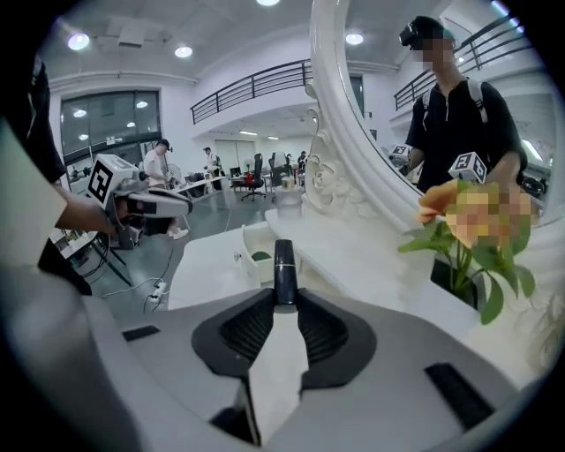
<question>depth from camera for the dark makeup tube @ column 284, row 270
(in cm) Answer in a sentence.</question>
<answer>The range from the camera to the dark makeup tube @ column 284, row 270 is 12.5 centimetres.</answer>
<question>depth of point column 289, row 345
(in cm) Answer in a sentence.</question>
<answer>The estimated depth of point column 289, row 345 from the camera is 16.3 centimetres.</answer>
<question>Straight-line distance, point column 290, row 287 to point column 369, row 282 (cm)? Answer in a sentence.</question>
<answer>From point column 290, row 287 to point column 369, row 282 it is 11.7 centimetres.</answer>
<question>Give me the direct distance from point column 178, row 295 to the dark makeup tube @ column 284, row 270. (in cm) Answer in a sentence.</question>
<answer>distance from point column 178, row 295 to the dark makeup tube @ column 284, row 270 is roughly 28.3 centimetres</answer>
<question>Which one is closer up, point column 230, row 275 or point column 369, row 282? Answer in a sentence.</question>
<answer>The nearer to the camera, of point column 230, row 275 and point column 369, row 282, is point column 369, row 282.</answer>
